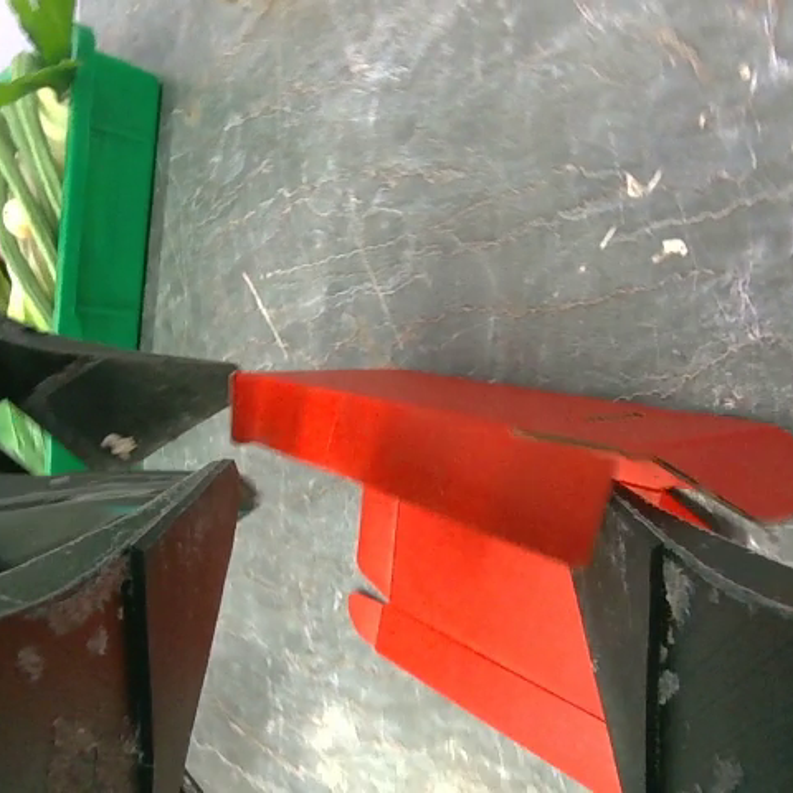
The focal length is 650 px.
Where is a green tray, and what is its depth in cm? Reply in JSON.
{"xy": [116, 98], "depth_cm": 43.6}
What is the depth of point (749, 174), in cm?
18.2
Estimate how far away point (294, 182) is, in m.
0.343
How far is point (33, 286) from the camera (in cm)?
45.4
